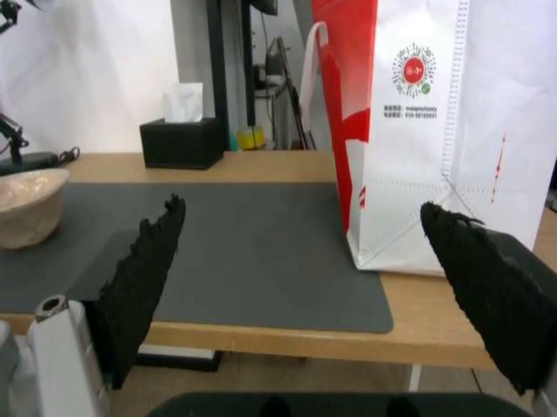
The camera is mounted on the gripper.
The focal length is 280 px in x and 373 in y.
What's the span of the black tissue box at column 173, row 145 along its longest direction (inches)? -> About 9.2 in
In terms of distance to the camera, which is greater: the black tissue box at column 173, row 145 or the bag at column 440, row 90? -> The black tissue box
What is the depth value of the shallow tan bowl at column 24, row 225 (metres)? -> About 0.436 m
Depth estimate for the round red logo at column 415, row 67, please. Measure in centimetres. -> About 32.1 cm
